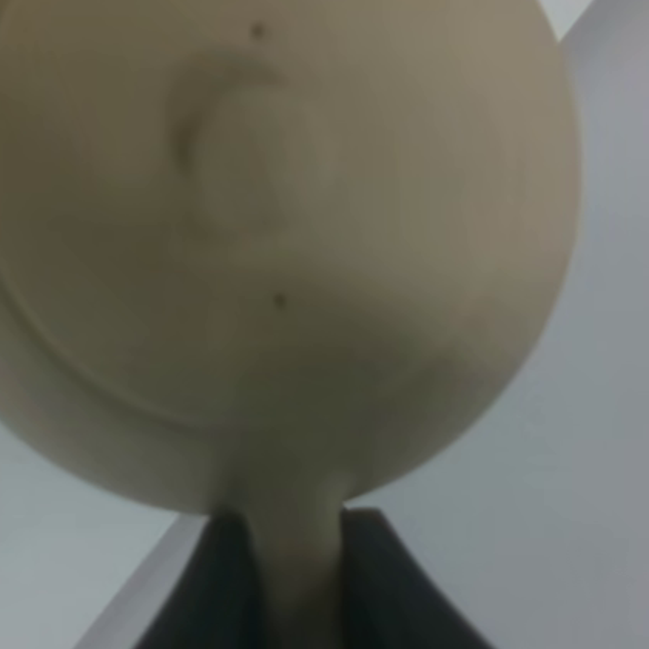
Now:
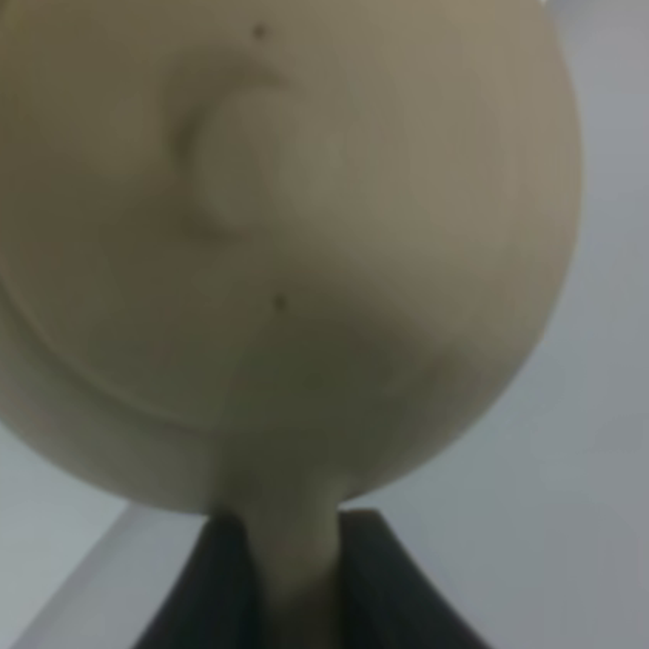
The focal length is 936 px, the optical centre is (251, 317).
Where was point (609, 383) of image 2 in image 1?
out of view
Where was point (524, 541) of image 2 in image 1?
[587, 555]
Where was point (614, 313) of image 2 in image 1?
out of view
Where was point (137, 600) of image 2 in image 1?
hidden
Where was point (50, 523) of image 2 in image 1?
[94, 538]
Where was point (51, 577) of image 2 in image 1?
[97, 595]
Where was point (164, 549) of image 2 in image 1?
hidden
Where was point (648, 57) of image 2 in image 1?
out of view
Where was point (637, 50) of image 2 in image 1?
out of view
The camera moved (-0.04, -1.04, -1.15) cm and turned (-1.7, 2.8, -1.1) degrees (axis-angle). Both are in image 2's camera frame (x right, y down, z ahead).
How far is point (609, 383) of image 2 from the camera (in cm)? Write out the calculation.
Same point in image 1: out of view, so can't triangulate
Depth by eye ≈ 50.5 cm
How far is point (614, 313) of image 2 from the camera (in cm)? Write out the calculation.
Same point in image 1: out of view, so can't triangulate
Depth by eye ≈ 50.4 cm
